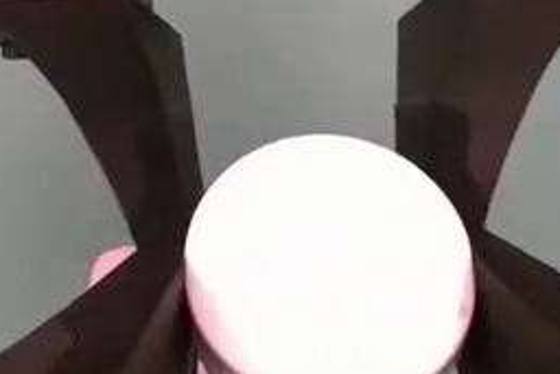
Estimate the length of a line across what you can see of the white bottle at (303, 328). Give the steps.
Physical span ~ 3.4 cm
Opposite edges: (197, 328), (467, 328)
Apparent span = 467 - 197 = 270 px
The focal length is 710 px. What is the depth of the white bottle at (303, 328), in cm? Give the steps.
Depth = focal length * physical span / apparent span = 710 * 3.4 / 270 = 8.9 cm
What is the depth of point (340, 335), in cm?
8.8
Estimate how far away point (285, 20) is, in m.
0.241
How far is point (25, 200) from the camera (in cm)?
20.2
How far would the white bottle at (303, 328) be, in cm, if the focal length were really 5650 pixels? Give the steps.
Depth = focal length * physical span / apparent span = 5650 * 3.4 / 270 = 71.1 cm
